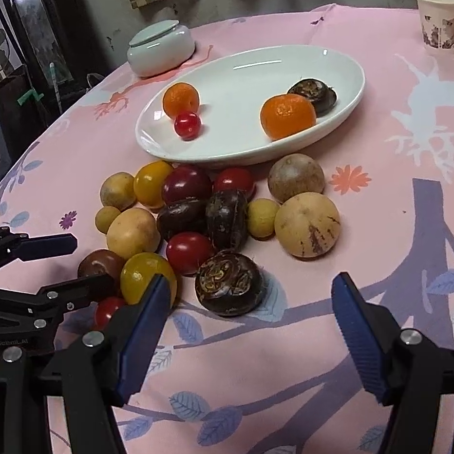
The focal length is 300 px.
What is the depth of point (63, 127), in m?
0.466
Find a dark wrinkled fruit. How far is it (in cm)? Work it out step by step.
Position in the image: (231, 283)
Opposite edges: (200, 302), (258, 268)
Size in pixels = sqrt((258 - 200)**2 + (302 - 268)**2) = 67 px
True size ~ 4.0 cm
Depth = focal length * true size / size in pixels = 300 * 4.0 / 67 = 17.9 cm
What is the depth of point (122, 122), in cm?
40.4
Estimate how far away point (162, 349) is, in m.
0.169
